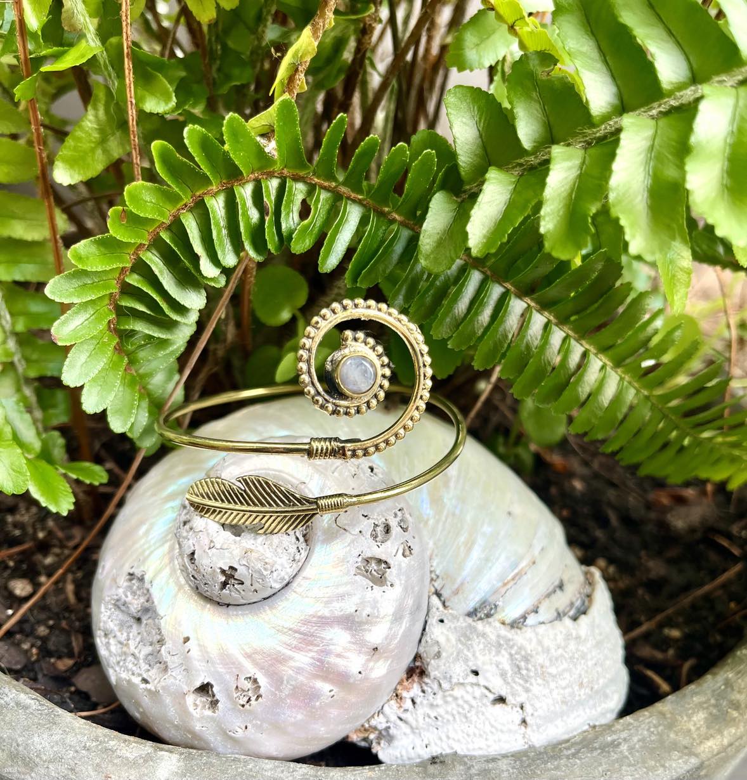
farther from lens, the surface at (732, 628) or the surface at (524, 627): The surface at (732, 628)
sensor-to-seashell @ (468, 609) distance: 26.9 centimetres
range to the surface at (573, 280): 25.2 centimetres
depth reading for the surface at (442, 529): 27.2 centimetres
